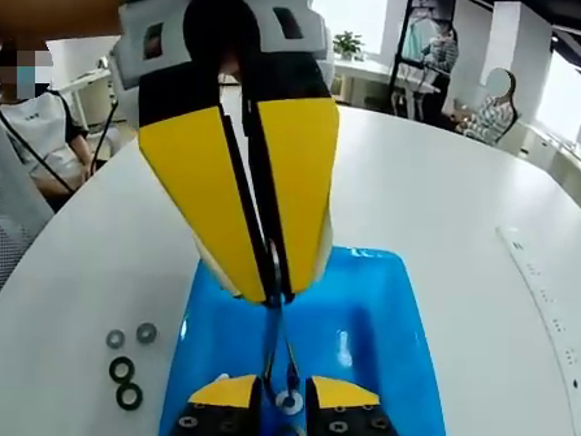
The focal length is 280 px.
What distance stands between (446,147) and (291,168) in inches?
23.61

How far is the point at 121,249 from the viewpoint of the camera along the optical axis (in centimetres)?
21.8

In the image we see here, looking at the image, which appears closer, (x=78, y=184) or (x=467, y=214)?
(x=467, y=214)

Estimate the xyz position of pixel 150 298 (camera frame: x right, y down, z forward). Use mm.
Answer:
(-106, 58, 181)

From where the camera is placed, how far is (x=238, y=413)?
6.9 centimetres

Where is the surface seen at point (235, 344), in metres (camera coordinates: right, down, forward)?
(-0.035, 0.080, 0.160)

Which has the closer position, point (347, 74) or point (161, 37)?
point (161, 37)

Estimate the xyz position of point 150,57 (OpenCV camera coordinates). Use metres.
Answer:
(-0.042, -0.051, 0.067)

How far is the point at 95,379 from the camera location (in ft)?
0.40

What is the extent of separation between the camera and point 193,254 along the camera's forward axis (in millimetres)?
221

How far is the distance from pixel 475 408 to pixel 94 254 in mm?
342

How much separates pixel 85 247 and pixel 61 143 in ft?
2.57

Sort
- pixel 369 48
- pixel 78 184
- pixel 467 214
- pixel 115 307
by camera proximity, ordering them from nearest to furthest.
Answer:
1. pixel 115 307
2. pixel 467 214
3. pixel 78 184
4. pixel 369 48

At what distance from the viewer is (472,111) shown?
1740mm

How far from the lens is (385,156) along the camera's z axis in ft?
1.39

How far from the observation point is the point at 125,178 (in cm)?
31.6

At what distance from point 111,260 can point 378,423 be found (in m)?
0.24

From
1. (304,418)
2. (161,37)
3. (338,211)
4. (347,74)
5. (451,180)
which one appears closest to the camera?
(161,37)

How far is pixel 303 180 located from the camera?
62 millimetres

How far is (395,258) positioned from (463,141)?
643 millimetres

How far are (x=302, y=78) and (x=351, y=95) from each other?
293.8 cm

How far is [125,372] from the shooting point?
132 millimetres

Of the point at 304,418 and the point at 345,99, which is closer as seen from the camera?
the point at 304,418
